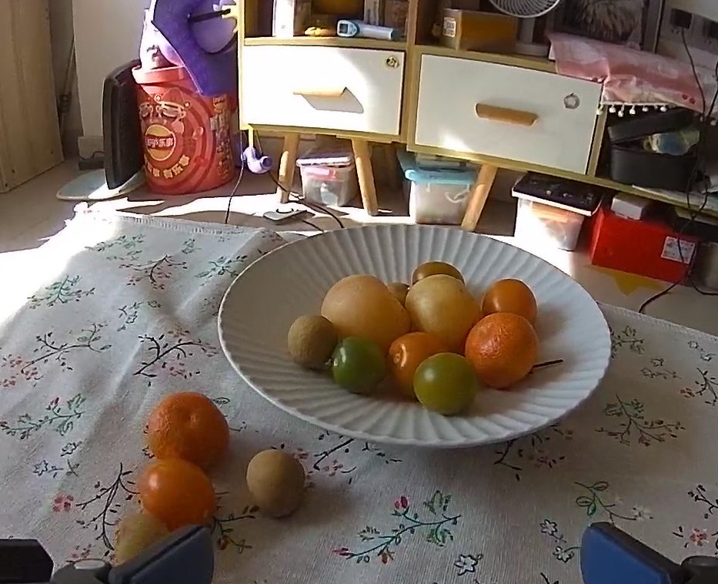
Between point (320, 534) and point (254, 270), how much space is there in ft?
0.547

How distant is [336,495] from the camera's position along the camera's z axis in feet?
0.778

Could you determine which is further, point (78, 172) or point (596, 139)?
point (78, 172)

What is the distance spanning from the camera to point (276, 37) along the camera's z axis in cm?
113.5

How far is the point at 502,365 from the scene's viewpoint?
0.265 meters

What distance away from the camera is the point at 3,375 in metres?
0.300

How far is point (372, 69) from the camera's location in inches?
43.59

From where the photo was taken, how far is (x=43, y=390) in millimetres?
289

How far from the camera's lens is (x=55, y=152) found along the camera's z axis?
1.749 meters

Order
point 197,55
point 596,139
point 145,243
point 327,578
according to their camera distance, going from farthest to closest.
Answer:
point 197,55 > point 596,139 > point 145,243 > point 327,578

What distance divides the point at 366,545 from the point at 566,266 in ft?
3.365

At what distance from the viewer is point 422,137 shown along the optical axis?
115.3cm

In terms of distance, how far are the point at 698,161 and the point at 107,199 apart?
54.79 inches

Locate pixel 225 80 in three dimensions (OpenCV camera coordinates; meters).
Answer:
(-0.323, -0.521, 1.305)

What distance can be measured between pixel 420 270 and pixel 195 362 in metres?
0.142

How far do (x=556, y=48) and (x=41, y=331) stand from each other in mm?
1044

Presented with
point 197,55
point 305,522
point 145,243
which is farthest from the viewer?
point 197,55

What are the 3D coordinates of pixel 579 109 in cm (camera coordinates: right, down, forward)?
(41.5, -36.7, 101.6)

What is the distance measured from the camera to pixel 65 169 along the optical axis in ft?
5.581

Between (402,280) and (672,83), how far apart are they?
0.911 meters

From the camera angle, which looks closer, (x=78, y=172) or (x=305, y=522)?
(x=305, y=522)

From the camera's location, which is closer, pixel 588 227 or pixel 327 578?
pixel 327 578

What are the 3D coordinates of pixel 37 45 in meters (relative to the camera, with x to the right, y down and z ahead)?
(-1.040, -0.850, 1.533)
